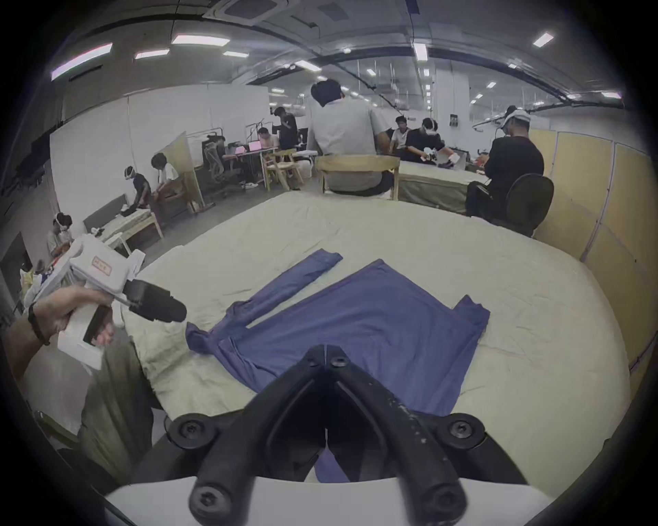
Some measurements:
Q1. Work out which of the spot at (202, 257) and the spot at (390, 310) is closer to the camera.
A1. spot at (390, 310)

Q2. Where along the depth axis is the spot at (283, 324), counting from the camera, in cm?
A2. 38.5

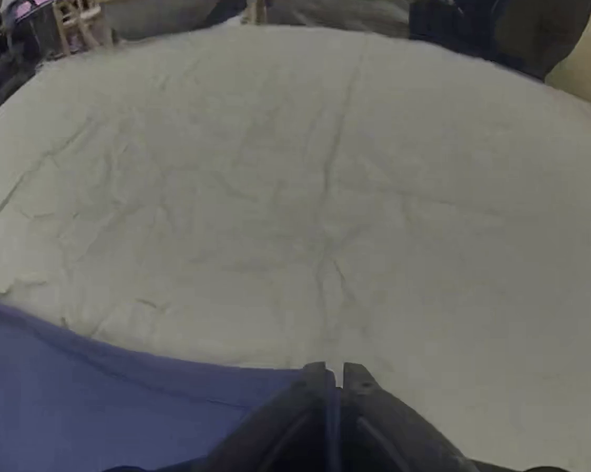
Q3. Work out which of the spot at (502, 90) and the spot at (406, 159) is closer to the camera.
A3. spot at (406, 159)

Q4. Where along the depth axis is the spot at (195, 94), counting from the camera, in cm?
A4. 40.6

